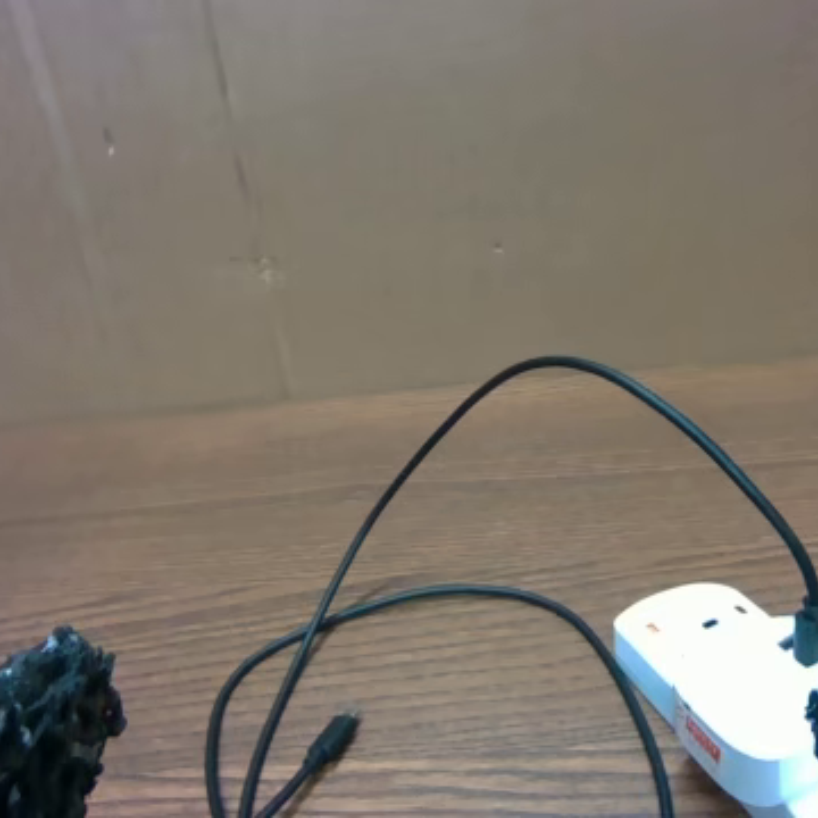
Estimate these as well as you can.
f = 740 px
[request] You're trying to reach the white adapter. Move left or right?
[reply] Right
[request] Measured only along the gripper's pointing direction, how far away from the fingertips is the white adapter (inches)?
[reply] Approx. 5.9 inches
